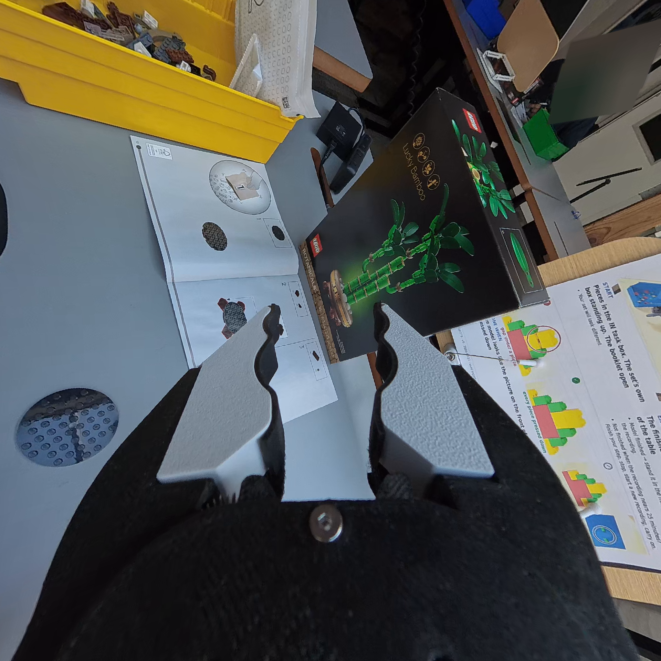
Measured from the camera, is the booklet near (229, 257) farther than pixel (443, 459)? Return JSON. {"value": true}
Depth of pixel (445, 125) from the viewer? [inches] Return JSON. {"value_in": 8.8}
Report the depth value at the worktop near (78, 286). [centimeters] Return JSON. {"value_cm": 27.0}
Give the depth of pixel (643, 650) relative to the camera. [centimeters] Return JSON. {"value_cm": 141.0}
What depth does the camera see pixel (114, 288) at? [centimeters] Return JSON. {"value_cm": 28.6}
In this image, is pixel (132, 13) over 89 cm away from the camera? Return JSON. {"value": false}
